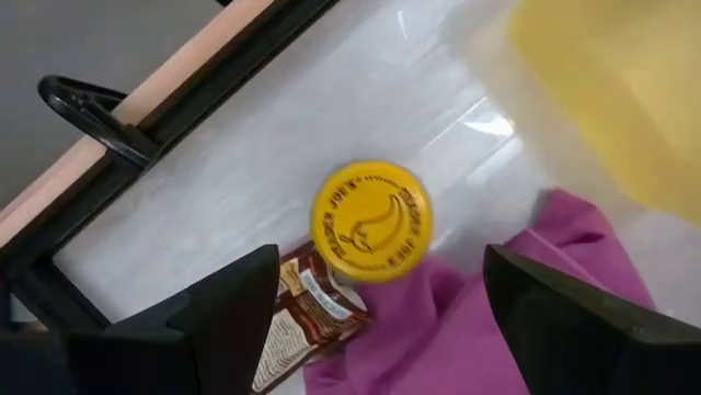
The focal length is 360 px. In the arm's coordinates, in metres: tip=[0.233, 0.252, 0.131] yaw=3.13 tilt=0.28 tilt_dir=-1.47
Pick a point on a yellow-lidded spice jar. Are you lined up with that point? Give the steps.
Yellow-lidded spice jar: at (372, 219)
Spot straight below the gripper: (375, 216)
Offset right in the image ≈ -0.002 m
Offset up in the image ≈ -0.002 m
Image right, in the arm's axes = (cos(yaw), sin(yaw)) = (cos(3.13), sin(3.13)) = (-1.000, 0.012)
Image up, in the arm's axes = (-sin(yaw), cos(yaw)) = (-0.012, -1.000)
Move = offset right · image right + offset up · image up = -0.002 · (-1.000, 0.012) + (-0.002) · (-0.012, -1.000) = (0.002, 0.002) m
New position = tip + move = (0.233, 0.252) + (0.002, 0.002) = (0.235, 0.254) m
Length of the move = √(0.002² + 0.002²) = 0.003 m
Lined up (within 0.02 m)? 0.003 < 0.02, so yes
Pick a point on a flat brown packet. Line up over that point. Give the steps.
Flat brown packet: at (312, 318)
Spot straight below the gripper: (375, 216)
Offset right in the image ≈ -0.041 m
Offset up in the image ≈ -0.068 m
Image right, in the arm's axes = (cos(yaw), sin(yaw)) = (cos(3.13), sin(3.13)) = (-1.000, 0.012)
Image up, in the arm's axes = (-sin(yaw), cos(yaw)) = (-0.012, -1.000)
Move = offset right · image right + offset up · image up = -0.041 · (-1.000, 0.012) + (-0.068) · (-0.012, -1.000) = (0.042, 0.068) m
New position = tip + move = (0.233, 0.252) + (0.042, 0.068) = (0.275, 0.320) m
Length of the move = √(0.042² + 0.068²) = 0.080 m
Already lined up (within 0.02 m)? 0.080 ≥ 0.02, so no
